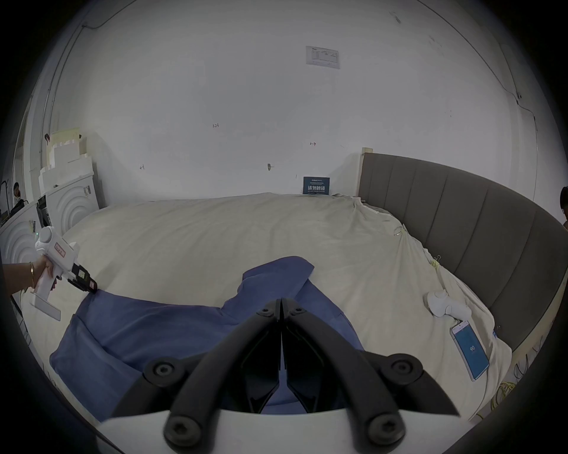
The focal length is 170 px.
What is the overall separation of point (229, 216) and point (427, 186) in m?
0.779

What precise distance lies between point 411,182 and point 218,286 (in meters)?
0.725

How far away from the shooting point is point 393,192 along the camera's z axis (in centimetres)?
62.8

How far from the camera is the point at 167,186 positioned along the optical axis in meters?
1.001

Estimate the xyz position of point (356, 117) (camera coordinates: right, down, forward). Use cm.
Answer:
(46.6, -71.9, 87.9)

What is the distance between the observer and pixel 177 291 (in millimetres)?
317

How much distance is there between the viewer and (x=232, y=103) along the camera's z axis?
816mm

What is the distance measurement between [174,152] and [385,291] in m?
1.307

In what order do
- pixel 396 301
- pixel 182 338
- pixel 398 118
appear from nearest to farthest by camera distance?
pixel 182 338, pixel 396 301, pixel 398 118

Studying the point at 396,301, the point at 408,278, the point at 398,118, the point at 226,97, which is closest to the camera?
the point at 396,301

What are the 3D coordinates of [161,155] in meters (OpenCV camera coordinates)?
(-0.859, -0.503, 0.901)

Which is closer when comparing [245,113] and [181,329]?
[181,329]

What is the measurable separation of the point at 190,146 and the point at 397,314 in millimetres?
1275

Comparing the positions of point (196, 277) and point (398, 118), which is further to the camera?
point (398, 118)

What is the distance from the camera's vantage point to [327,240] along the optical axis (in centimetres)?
51.9

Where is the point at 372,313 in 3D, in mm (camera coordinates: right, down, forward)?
(175, 170, 276)

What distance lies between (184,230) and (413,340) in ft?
2.458

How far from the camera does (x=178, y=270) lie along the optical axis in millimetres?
376

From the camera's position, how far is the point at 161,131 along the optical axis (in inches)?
32.63

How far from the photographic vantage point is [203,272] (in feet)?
1.248

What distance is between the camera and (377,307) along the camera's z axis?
285mm

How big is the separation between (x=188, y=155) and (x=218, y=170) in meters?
0.242

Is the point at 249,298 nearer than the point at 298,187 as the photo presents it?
Yes
